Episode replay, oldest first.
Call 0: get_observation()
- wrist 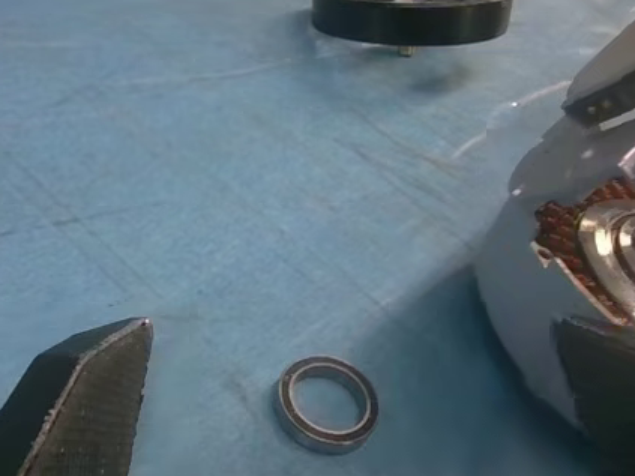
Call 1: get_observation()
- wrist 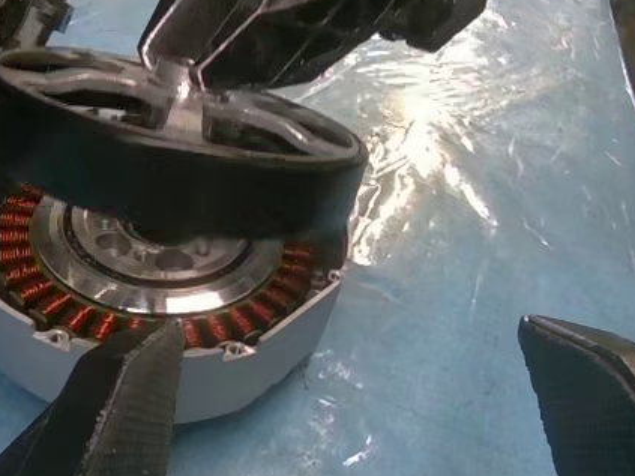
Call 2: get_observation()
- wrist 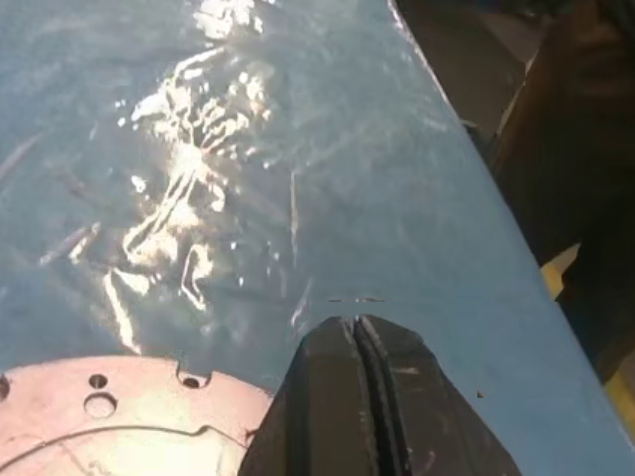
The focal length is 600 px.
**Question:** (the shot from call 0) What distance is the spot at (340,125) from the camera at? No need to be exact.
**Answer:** 21 cm

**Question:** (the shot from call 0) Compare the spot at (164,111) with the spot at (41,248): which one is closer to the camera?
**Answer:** the spot at (41,248)

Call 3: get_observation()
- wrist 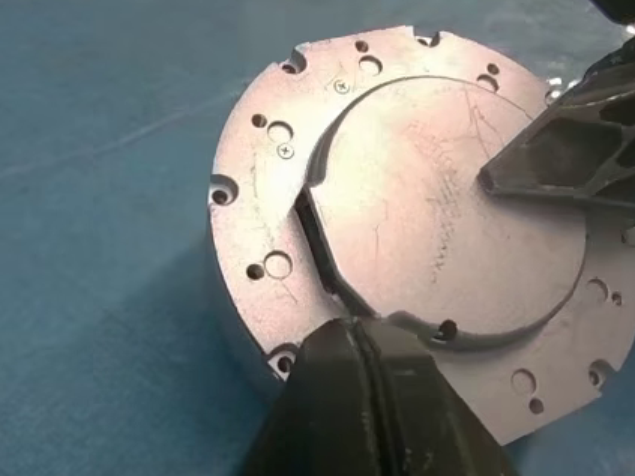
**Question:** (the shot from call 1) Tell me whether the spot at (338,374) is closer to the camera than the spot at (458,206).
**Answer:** yes

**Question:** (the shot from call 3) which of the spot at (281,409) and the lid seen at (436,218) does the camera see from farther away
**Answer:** the lid seen at (436,218)

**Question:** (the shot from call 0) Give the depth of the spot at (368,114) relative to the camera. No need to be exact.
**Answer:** 22 cm

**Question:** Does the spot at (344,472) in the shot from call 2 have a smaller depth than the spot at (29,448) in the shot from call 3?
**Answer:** yes

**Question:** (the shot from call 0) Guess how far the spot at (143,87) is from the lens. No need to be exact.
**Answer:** 20 cm

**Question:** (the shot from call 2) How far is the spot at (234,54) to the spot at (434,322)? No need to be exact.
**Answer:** 20 cm

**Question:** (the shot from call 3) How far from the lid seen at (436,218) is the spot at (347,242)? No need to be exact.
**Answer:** 2 cm

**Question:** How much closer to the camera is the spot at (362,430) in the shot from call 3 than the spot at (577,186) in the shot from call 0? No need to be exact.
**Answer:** 6 cm

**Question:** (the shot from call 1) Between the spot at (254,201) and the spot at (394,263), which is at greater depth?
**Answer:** the spot at (394,263)

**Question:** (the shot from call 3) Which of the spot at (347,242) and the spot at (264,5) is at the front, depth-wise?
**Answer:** the spot at (347,242)

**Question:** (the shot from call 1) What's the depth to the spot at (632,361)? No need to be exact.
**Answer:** 8 cm

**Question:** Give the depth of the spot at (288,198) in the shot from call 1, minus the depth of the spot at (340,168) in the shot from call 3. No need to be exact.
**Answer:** -2 cm

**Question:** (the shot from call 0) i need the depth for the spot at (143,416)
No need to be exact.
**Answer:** 11 cm

